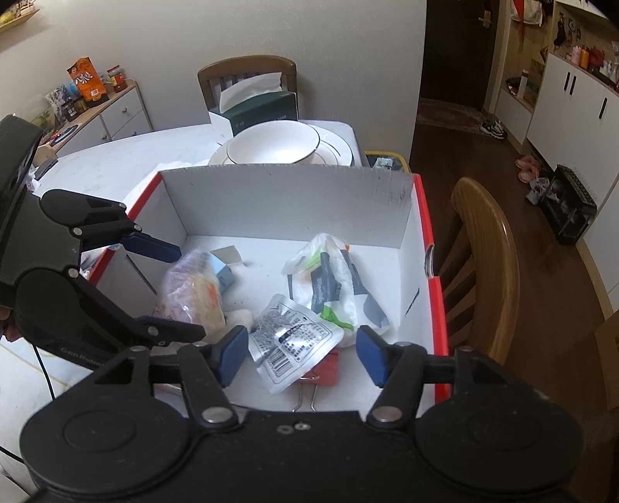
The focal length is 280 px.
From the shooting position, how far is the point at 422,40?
79.2cm

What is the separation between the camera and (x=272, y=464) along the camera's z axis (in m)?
0.042

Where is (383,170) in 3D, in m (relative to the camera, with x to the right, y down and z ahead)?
(0.073, -0.085, 0.246)

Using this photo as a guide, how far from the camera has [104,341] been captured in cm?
12.2

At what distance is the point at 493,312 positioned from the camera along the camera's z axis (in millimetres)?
254

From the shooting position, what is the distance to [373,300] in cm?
25.2

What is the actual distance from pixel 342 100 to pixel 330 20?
36.3 centimetres

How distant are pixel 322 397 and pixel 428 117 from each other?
2.546 metres

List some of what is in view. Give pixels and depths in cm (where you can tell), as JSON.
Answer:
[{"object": "small light-blue carton", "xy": [224, 275]}, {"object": "white cardboard box", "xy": [290, 201], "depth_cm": 29.6}, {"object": "silver printed sachet", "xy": [294, 341], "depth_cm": 21.0}, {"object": "white bowl", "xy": [275, 143], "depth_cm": 35.9}, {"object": "green tissue box", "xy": [263, 108], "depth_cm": 45.1}, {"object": "purple snack bag", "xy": [190, 294], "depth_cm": 21.4}]

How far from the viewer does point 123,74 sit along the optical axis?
3.156 ft

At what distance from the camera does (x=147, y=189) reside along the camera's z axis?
0.875 feet

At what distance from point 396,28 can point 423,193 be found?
102.8cm

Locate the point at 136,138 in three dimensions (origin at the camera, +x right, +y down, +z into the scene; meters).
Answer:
(-0.429, -0.323, 0.601)

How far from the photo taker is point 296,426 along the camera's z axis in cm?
5.2

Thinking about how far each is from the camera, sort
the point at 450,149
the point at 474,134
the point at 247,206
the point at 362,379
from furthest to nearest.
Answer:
1. the point at 474,134
2. the point at 450,149
3. the point at 247,206
4. the point at 362,379

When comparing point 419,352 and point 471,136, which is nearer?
point 419,352

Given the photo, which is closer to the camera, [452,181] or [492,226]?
[492,226]

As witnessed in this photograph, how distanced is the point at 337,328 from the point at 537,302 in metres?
1.371
